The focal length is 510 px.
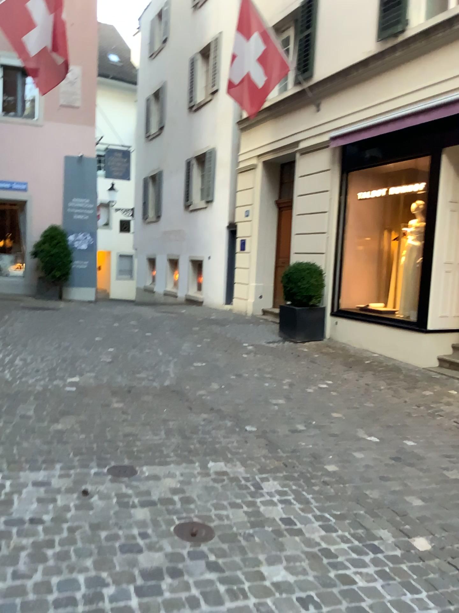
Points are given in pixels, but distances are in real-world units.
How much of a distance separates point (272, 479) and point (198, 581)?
121cm

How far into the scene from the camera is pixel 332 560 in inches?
95.9

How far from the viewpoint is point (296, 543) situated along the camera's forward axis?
255 cm

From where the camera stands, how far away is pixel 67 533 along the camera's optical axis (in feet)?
7.81

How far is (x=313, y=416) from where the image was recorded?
477 centimetres

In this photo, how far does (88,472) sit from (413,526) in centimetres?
193

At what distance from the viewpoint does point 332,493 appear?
3.19m

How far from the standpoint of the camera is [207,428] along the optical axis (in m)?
4.14

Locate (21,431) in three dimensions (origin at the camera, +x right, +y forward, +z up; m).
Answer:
(-1.46, 3.59, -0.93)

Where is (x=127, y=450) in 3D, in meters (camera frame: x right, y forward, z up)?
(-0.70, 3.48, -1.03)

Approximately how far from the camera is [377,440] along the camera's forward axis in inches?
169

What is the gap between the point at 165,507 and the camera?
2.75m

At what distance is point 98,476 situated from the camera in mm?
3027

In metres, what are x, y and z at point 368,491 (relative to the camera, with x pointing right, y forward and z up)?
(0.90, 3.29, -1.24)
